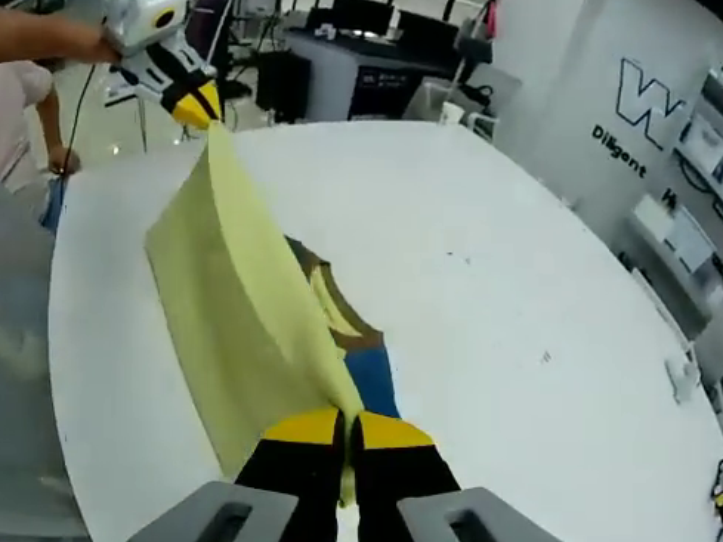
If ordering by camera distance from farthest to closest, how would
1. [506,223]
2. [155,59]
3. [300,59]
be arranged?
1. [300,59]
2. [506,223]
3. [155,59]

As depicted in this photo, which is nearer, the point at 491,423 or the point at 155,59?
the point at 155,59

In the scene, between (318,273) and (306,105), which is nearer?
(318,273)

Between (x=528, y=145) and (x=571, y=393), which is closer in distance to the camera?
(x=571, y=393)

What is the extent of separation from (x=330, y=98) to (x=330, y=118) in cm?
17.1

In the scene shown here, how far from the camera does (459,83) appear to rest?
6.906 ft

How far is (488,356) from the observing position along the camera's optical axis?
1.241ft

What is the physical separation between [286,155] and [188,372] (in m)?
0.45

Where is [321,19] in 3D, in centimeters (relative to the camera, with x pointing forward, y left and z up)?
(201.3, 30.2, 213.7)

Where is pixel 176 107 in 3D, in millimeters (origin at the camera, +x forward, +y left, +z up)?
(241, 182, 165)

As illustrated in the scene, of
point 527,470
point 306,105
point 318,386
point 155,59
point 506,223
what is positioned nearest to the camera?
point 318,386

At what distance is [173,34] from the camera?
0.708ft

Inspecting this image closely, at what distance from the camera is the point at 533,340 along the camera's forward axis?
0.42 m

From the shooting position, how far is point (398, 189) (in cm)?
58.5

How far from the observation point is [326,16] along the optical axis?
1998 millimetres

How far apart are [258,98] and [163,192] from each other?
2.58 meters

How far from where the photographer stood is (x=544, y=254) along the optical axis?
1.906 ft

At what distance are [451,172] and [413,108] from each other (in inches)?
68.69

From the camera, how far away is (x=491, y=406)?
12.98 inches

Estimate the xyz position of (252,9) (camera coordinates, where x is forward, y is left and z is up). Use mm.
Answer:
(4085, 1970, 4952)

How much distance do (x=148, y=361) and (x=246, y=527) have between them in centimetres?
29.9

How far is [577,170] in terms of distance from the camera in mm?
1943

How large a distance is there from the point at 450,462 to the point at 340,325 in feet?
0.65
